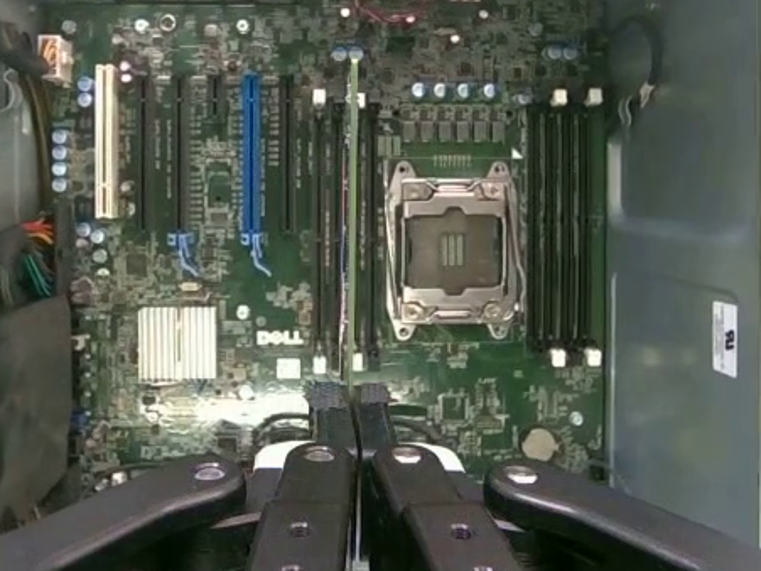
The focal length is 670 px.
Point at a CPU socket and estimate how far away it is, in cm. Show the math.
Location: (454, 272)
Endpoints: (455, 178), (455, 325)
Span in pixels = 325 - 178 = 147 px
Physical span: about 8.5 cm
Depth = focal length * physical span / span in pixels = 670 * 8.5 / 147 = 38.7 cm
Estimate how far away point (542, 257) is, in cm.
39.0
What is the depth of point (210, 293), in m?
0.386
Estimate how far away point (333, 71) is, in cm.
38.8
